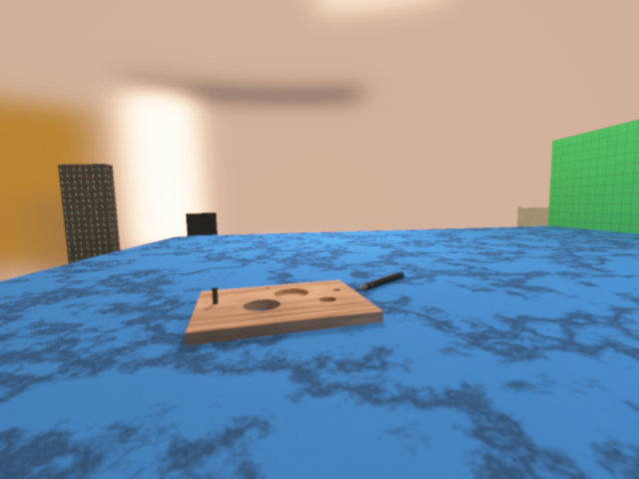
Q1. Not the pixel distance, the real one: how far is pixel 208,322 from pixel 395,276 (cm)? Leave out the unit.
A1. 25.1

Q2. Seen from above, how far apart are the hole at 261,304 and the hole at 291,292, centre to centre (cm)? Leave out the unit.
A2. 4.6

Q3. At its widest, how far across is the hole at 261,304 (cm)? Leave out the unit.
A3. 3.5

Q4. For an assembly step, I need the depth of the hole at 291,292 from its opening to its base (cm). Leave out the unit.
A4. 0.5

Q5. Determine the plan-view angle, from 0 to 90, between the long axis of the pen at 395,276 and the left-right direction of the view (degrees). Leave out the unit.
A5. 47

